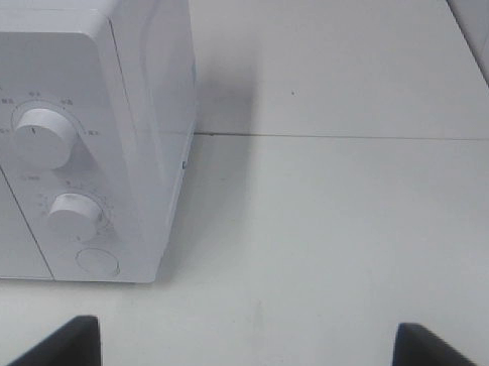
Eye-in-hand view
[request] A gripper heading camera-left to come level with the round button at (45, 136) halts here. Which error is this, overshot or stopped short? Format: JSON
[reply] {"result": "stopped short"}
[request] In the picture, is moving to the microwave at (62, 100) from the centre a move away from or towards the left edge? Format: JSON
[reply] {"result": "towards"}
